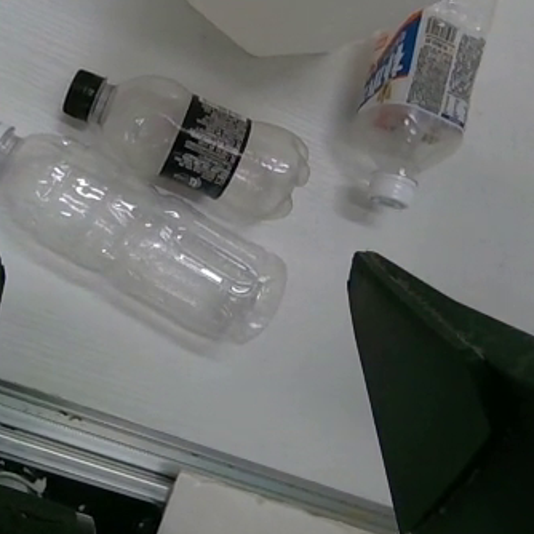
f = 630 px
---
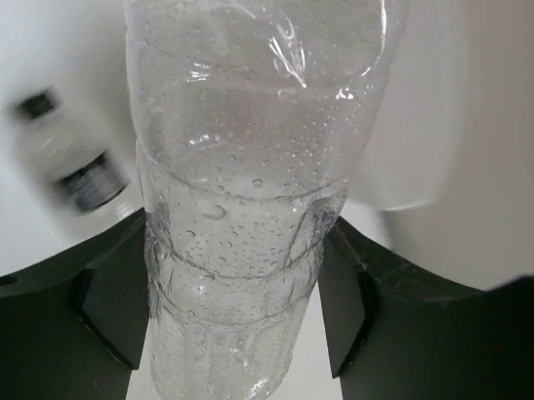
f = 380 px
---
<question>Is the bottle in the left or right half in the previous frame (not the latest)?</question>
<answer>left</answer>
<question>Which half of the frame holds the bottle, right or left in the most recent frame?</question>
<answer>left</answer>
